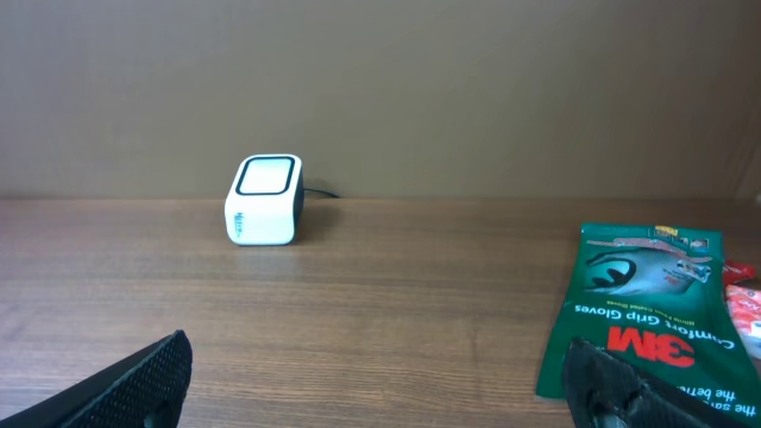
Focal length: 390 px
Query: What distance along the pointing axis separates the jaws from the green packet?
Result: about 21 cm
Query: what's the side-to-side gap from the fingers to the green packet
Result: right 24 cm
